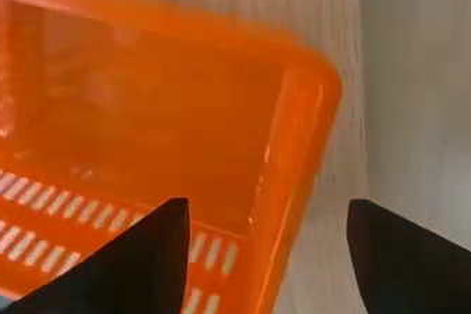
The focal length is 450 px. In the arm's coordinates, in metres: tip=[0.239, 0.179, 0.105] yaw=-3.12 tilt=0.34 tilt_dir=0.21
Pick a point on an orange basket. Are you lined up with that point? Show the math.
Orange basket: pixel (40, 102)
Spot straight below the gripper: (330, 91)
Offset right in the picture ≈ -0.114 m
Offset up in the picture ≈ 0.000 m
Picture right, in the arm's axes = (cos(yaw), sin(yaw)) = (cos(-3.12), sin(-3.12)) = (-1.000, -0.022)
Picture up, in the arm's axes = (-sin(yaw), cos(yaw)) = (0.022, -1.000)
Move = offset right × picture right + offset up × picture up = -0.114 × (-1.000, -0.022) + 0.000 × (0.022, -1.000) = (0.114, 0.003) m
Target = tip + move = (0.239, 0.179) + (0.114, 0.003) = (0.353, 0.182) m
Distance to move = √(0.114² + 0.003²) = 0.114 m
Lined up (within 0.02 m)? 0.114 ≥ 0.02, so no
